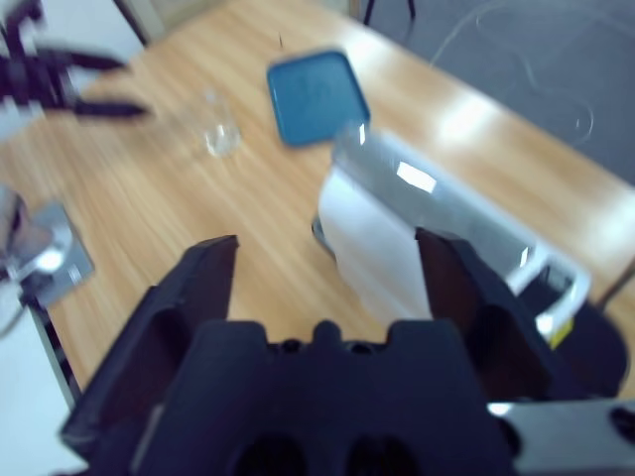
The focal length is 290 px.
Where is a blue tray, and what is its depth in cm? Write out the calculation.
Position in the image: (316, 93)
Edge pixels: (274, 108), (359, 87)
Size in the image = sqrt((359 - 274)**2 + (108 - 87)**2) = 88 px
Physical size ~ 16.8 cm
Depth = focal length * physical size / size in the image = 290 * 16.8 / 88 = 55.4 cm
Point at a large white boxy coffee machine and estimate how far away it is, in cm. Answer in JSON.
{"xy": [382, 190], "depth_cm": 22.4}
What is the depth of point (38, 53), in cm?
30.8
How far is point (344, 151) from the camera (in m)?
0.237
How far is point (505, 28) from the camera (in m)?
1.668
